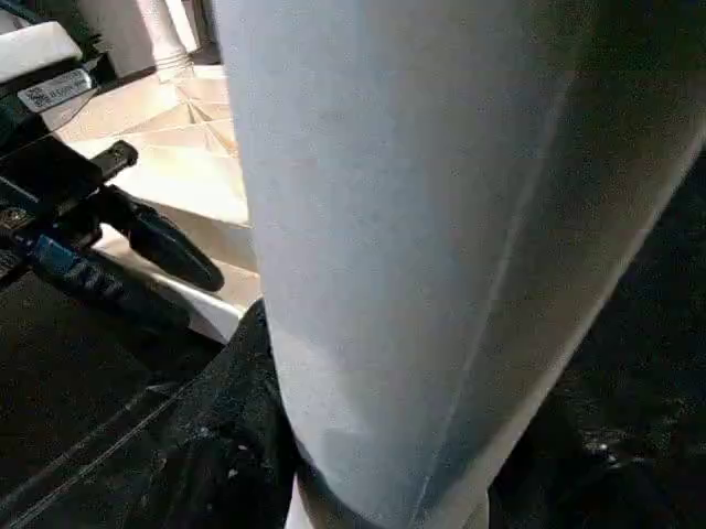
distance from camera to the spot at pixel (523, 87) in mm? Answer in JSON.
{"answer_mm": 35}
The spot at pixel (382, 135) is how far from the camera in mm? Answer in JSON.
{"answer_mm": 40}
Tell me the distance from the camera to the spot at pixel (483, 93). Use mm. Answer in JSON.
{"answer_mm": 36}
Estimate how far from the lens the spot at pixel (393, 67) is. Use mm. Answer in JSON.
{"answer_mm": 36}
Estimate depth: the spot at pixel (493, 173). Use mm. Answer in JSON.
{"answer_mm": 40}
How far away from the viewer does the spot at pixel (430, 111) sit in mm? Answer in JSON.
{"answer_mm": 38}
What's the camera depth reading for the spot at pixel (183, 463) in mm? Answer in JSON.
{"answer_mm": 62}
